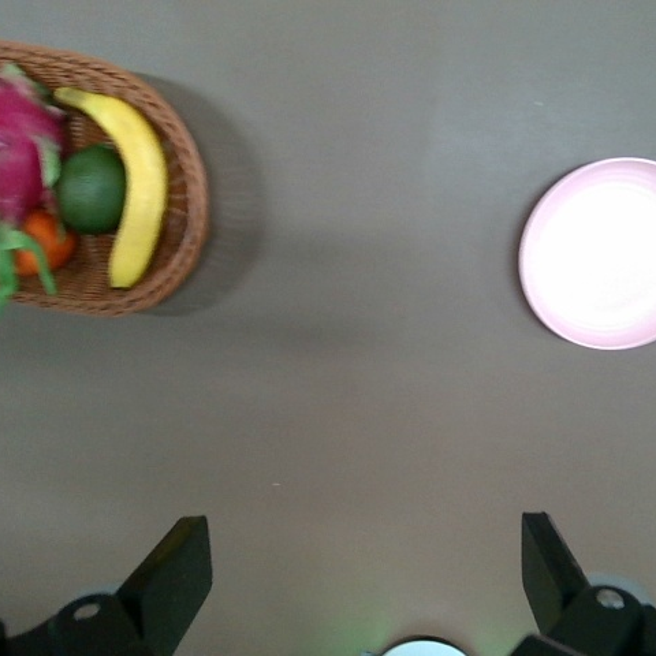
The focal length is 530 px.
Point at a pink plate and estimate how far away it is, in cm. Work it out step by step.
Location: (621, 242)
Endpoints: (619, 159), (619, 347)
Size in the image = 347 - 159 = 188 px
Actual size ~ 19.6 cm
Depth = focal length * actual size / size in the image = 530 * 19.6 / 188 = 55.3 cm
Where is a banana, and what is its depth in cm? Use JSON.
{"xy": [138, 144], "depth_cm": 49.3}
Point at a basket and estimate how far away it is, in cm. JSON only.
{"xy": [86, 293], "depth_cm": 56.7}
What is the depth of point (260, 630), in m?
0.72
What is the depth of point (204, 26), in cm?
53.1
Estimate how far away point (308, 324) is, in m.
0.60
